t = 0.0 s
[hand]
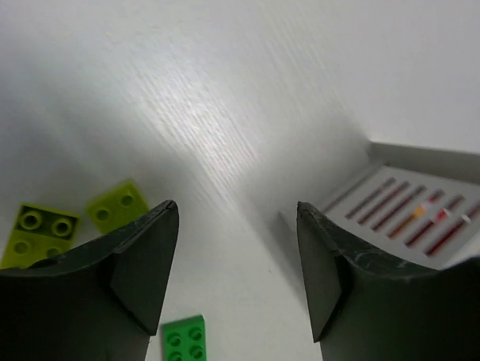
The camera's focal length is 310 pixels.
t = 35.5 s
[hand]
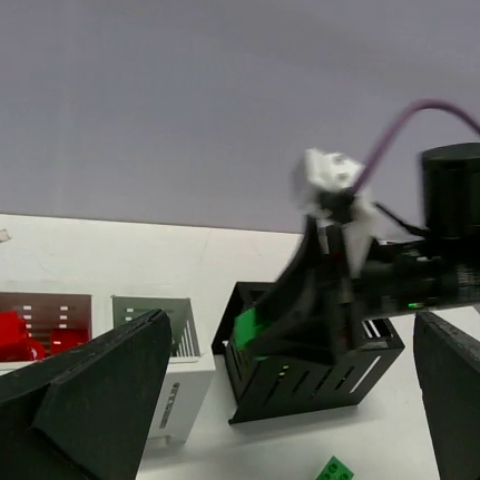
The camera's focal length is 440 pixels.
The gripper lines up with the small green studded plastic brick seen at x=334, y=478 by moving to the right.
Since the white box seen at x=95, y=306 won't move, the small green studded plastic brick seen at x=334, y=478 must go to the left in the image to meet it.
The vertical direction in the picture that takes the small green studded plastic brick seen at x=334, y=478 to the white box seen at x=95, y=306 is up.
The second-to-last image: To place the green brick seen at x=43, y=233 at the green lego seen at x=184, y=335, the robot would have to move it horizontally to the right in the image.
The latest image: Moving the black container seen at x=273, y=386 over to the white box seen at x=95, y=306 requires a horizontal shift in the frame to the left.
